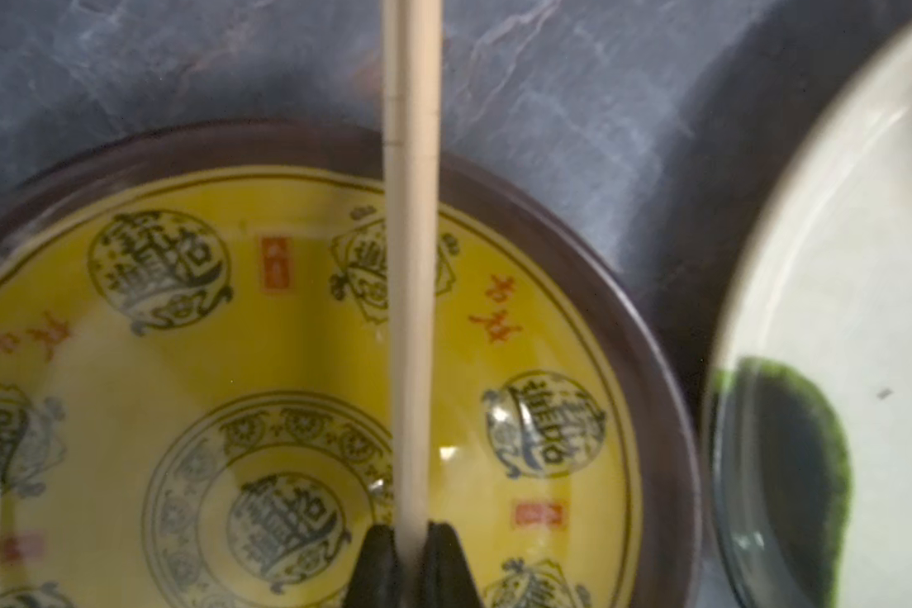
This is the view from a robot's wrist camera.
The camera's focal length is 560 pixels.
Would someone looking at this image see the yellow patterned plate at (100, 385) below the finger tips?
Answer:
No.
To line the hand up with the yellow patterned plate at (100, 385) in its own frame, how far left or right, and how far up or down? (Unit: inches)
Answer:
2.2 inches left, 0.8 inches up.
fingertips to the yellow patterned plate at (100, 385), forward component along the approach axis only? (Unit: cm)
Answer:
1.5 centimetres.
